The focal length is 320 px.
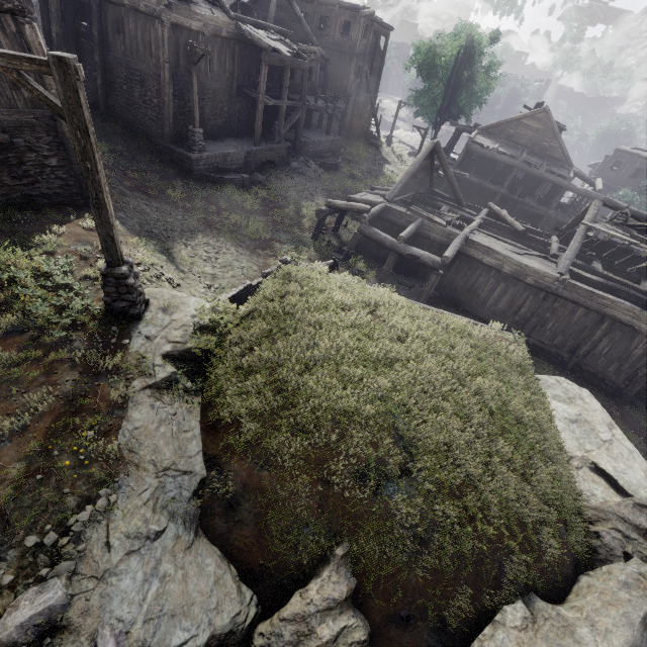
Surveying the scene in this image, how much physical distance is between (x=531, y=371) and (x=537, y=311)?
7887 mm

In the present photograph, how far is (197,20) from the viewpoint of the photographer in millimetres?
16656

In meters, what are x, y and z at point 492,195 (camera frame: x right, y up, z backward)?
(15.98, 12.07, -30.53)

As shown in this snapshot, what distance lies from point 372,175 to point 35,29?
25055 millimetres

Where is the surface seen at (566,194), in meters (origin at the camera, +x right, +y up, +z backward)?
(43.24, 22.92, -57.53)

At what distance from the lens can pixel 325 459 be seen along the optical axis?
5.87m

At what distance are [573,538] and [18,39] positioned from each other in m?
17.5

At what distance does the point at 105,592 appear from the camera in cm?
414

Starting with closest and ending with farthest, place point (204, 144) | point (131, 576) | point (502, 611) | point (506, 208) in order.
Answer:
point (131, 576)
point (502, 611)
point (204, 144)
point (506, 208)

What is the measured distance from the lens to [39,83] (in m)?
9.04

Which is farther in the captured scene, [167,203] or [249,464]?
[167,203]

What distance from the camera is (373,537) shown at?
18.0ft

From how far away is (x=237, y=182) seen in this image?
1897 centimetres

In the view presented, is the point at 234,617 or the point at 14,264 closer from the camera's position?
the point at 234,617

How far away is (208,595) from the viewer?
4.52m

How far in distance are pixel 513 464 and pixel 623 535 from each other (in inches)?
133

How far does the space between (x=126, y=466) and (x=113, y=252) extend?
4.24 meters

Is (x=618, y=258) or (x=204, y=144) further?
(x=618, y=258)

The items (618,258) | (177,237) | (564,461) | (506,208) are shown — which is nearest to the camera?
(564,461)

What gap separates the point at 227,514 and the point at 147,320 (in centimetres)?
481

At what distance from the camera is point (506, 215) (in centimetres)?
2117

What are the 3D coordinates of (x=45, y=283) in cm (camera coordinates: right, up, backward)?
(-632, 91, -737)

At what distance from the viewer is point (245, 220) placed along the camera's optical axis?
16.8 metres
